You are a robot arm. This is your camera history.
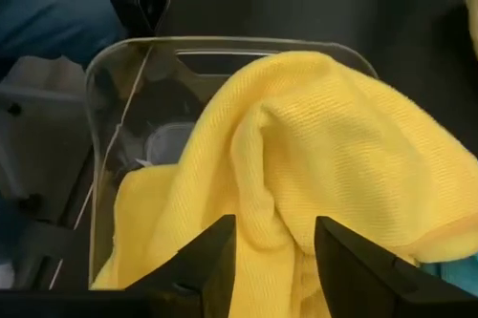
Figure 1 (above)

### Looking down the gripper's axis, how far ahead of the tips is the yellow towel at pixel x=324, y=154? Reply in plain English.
The approach depth from the fingertips to the yellow towel at pixel x=324, y=154 is about 2.2 in.

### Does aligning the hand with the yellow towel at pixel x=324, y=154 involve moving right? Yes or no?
yes

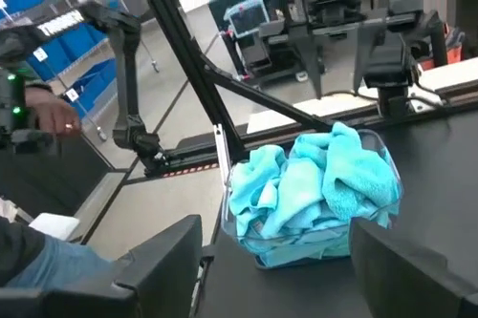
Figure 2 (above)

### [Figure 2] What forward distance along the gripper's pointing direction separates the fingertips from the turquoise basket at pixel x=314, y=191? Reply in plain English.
Ignoring sideways offset, the turquoise basket at pixel x=314, y=191 is ahead of the fingertips along the gripper's axis by 10.7 in.

